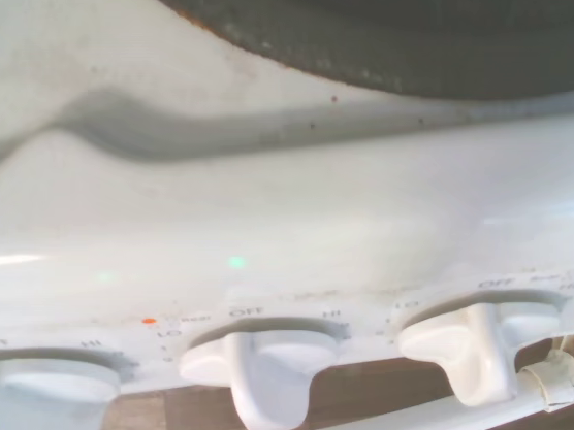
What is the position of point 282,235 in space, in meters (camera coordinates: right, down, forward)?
(-0.001, 0.005, 0.140)

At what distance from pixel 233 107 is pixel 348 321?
0.252ft

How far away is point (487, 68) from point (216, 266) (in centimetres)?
7.8

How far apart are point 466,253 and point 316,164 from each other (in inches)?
1.75

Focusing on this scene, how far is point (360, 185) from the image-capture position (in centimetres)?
13.9

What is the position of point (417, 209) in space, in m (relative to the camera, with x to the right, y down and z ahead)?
(0.030, -0.001, 0.140)

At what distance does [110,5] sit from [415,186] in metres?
0.084

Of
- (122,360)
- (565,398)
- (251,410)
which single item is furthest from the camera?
(565,398)

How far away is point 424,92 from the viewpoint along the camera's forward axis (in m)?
0.145

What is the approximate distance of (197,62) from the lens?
0.149 meters

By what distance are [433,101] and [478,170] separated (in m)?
0.021

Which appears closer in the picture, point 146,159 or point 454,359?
point 146,159

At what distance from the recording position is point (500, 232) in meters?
0.146

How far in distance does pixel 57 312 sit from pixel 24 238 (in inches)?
0.96

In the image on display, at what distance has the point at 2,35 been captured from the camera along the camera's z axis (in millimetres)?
148

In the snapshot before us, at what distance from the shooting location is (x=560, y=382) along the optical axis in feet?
0.931

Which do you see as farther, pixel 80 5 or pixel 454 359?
pixel 454 359

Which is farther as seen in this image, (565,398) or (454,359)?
(565,398)

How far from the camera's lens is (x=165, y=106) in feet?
0.488

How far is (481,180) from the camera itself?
0.139 meters

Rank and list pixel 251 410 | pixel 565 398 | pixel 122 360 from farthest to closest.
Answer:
pixel 565 398 → pixel 122 360 → pixel 251 410

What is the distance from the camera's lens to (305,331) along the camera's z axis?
0.180 metres

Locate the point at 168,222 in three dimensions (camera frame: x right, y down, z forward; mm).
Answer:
(-26, 2, 138)
